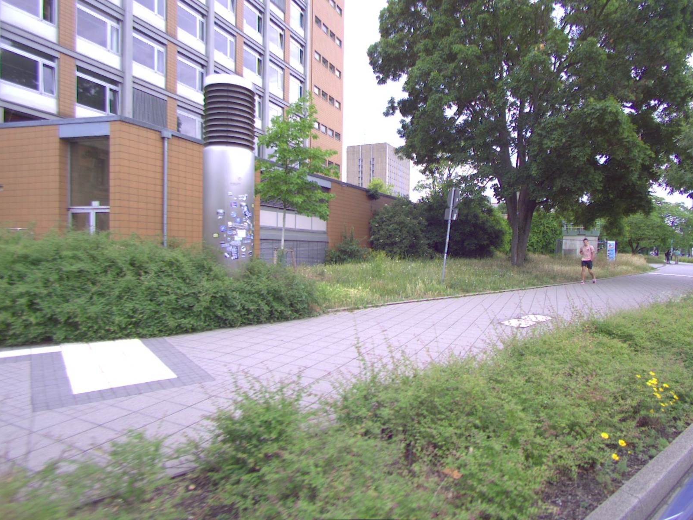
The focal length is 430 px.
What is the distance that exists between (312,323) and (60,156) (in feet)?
38.7

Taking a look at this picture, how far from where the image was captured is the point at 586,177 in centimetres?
1700

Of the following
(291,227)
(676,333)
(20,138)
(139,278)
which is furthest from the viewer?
(291,227)

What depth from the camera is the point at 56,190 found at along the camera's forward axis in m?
14.3

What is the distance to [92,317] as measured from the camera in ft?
19.9

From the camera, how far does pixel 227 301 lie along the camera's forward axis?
283 inches

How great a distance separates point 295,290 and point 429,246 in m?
23.9

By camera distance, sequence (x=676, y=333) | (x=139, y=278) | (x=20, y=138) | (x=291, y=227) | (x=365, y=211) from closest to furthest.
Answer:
1. (x=676, y=333)
2. (x=139, y=278)
3. (x=20, y=138)
4. (x=291, y=227)
5. (x=365, y=211)

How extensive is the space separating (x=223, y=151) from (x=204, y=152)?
0.38 metres

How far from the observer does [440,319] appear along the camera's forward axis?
8.17 m

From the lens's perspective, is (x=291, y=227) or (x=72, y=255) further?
(x=291, y=227)

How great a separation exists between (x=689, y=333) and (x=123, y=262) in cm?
805

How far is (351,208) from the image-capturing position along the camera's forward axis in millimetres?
25924

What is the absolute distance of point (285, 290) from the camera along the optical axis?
799 centimetres

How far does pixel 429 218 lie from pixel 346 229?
29.7ft

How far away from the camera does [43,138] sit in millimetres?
14413

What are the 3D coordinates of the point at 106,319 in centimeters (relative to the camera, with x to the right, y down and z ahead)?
(-338, 81, 625)

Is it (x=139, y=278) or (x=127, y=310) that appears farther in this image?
(x=139, y=278)

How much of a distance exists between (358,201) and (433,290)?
627 inches

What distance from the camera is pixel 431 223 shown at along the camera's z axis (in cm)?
3229

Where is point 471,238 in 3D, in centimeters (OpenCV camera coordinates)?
(921, -151, 3116)

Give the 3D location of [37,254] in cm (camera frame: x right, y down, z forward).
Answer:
(-457, -9, 661)

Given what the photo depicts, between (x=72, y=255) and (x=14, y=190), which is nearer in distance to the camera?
(x=72, y=255)
